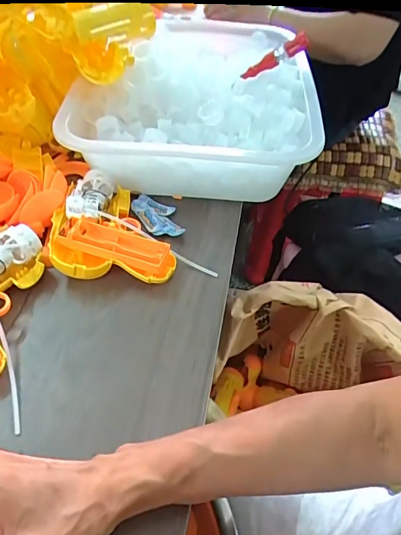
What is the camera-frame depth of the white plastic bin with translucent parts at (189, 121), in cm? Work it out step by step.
Edge pixels: (52, 121), (324, 141)
True size parallel to the image plane ~ 36.6 cm
Size in the image = sqrt((324 - 52)**2 + (141 - 121)**2) = 273 px
Focal length ~ 430 px
Depth = focal length * true size / size in the image = 430 * 36.6 / 273 = 57.6 cm
